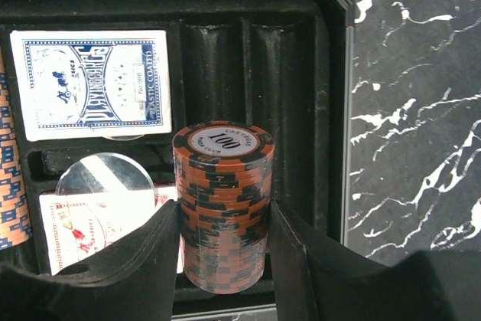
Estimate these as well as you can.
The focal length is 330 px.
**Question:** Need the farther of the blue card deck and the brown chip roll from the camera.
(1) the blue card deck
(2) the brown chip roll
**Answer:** 1

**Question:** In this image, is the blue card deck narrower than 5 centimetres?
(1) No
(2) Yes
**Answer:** 1

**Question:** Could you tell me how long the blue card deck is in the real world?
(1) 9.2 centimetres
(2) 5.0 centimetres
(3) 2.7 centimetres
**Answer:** 1

